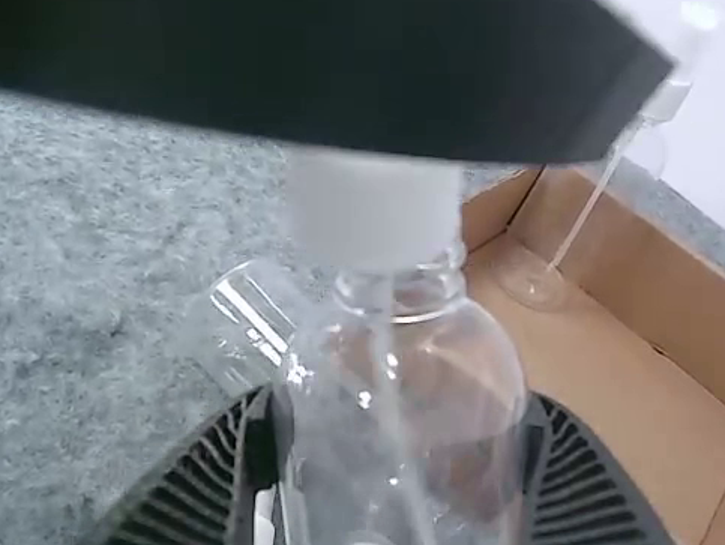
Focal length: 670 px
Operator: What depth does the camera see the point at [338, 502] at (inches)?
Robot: 4.6 in
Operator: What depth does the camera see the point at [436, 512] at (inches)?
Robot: 4.5 in
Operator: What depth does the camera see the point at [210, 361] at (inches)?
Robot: 9.7 in
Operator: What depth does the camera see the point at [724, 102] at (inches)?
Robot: 16.5 in
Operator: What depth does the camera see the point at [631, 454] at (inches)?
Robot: 10.7 in
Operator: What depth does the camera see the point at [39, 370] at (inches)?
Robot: 8.9 in
